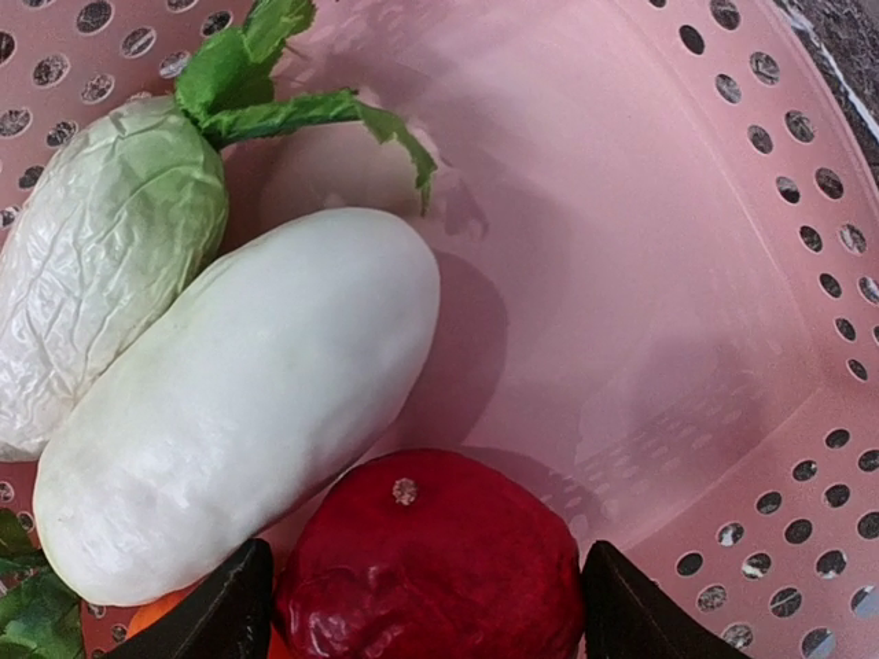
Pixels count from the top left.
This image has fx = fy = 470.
- If you trim the photo inward from its right edge, which gets cut off first, the white radish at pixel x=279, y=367 or the red ball?
= the red ball
- A point one quarter of the way from the white radish toward the red ball lies on which side of the white radish, left or right?
= right
- In a Cartesian frame with y pointing up over the image, would subtracting the y of the white radish from the y of the red ball give a negative or positive number?
= negative
